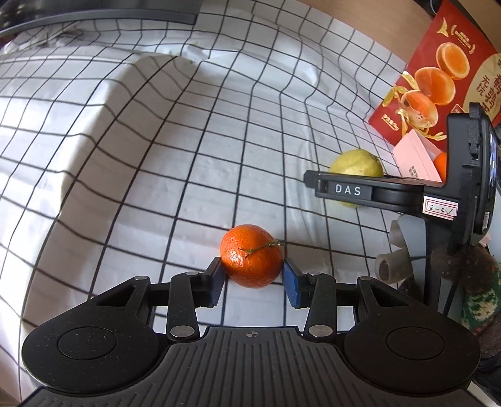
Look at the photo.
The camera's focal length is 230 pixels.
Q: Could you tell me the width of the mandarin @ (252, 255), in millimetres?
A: 42 millimetres
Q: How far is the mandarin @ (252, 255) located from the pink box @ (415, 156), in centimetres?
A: 36.5 centimetres
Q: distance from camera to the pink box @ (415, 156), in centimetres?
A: 32.9 centimetres
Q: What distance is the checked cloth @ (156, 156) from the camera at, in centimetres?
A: 21.2 centimetres
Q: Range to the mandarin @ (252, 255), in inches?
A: 5.2 inches
